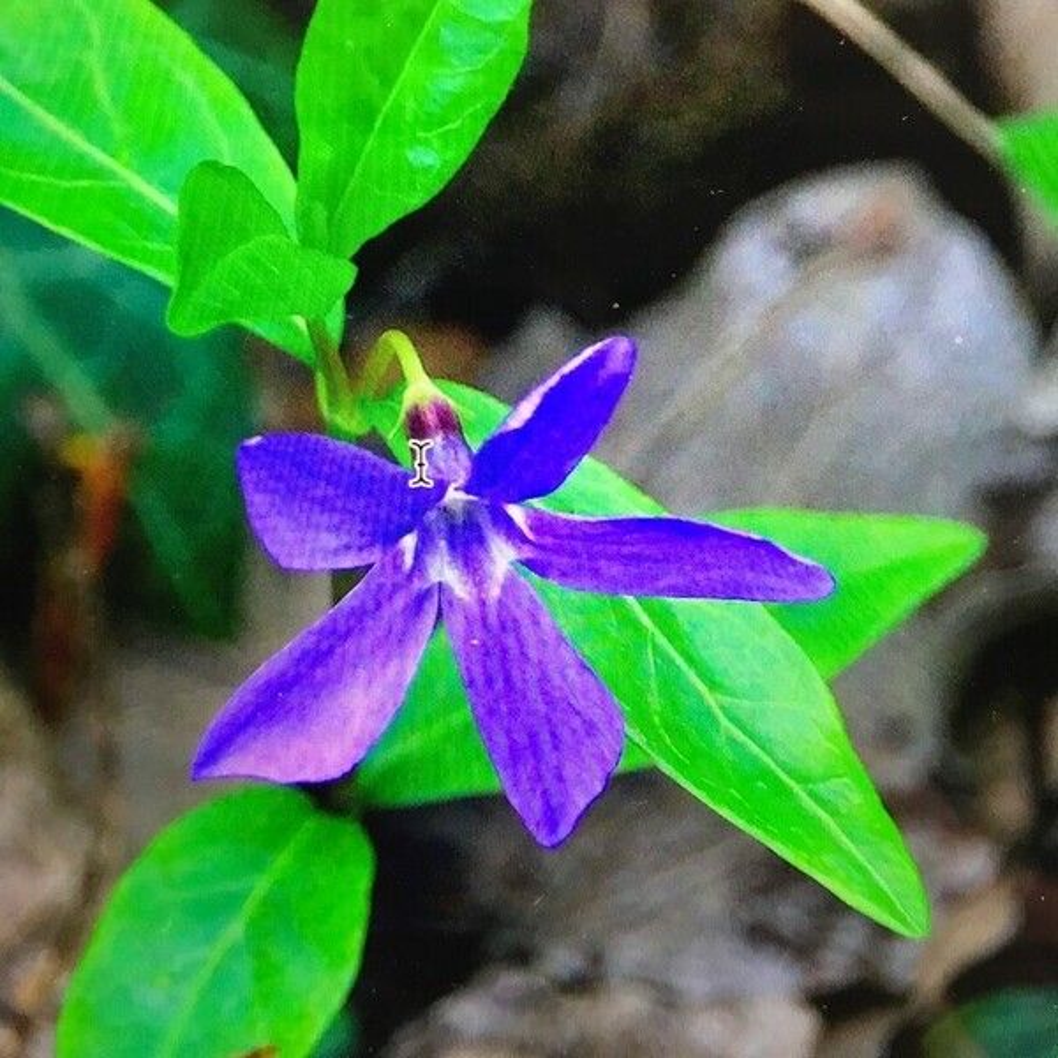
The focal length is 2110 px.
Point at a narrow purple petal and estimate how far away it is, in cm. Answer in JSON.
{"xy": [665, 558], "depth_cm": 12.6}
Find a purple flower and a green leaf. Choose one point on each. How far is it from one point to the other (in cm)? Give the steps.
Purple flower: pixel (469, 593), depth ≈ 13.1 cm
Green leaf: pixel (716, 715), depth ≈ 13.9 cm
Gap across the image ≈ 1.8 cm
Depth gap = 13.9 − 13.1 = 0.8 cm
Total distance = √(gap across the image² + depth gap²) = √(1.8² + 0.8²) = 2.0 cm
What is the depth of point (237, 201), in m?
0.123
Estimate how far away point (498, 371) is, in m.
0.141
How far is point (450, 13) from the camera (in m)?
0.130
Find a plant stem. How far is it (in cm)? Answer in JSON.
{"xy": [334, 385], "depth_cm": 13.6}
